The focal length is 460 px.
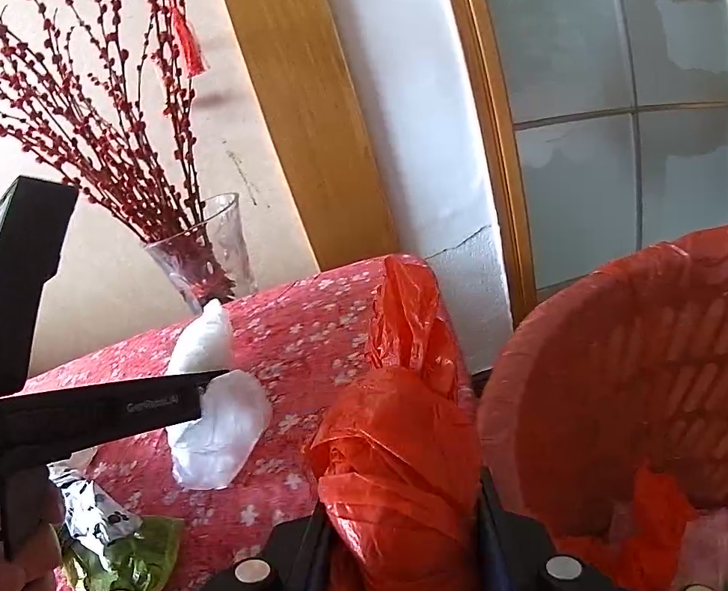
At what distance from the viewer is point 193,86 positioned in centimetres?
72.1

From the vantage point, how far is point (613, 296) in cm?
22.0

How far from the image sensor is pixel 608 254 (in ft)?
4.21

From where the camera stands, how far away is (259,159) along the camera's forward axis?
79.9cm

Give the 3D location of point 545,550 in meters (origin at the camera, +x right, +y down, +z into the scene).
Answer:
(0.035, 0.049, 0.075)

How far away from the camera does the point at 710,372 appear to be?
24.1 centimetres

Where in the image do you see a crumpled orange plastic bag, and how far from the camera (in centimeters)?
(403,479), 8.9 centimeters

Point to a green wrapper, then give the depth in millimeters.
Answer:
(134, 554), 156 millimeters

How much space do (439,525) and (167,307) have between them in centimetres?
94.8

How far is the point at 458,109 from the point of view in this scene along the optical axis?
0.78 m

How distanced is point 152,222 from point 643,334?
0.51 m

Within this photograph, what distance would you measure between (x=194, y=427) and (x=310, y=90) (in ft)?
2.24

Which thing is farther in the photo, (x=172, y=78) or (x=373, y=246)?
(x=373, y=246)

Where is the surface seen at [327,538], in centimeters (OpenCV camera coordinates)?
(-0.9, 5.0, 8.6)

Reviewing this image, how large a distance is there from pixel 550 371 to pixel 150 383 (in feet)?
0.55

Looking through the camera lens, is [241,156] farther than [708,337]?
Yes

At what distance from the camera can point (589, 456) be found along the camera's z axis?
0.24 m

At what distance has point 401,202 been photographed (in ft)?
2.83

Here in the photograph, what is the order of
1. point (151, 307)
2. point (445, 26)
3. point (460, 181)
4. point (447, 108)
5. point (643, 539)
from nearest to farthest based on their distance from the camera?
point (643, 539)
point (445, 26)
point (447, 108)
point (460, 181)
point (151, 307)
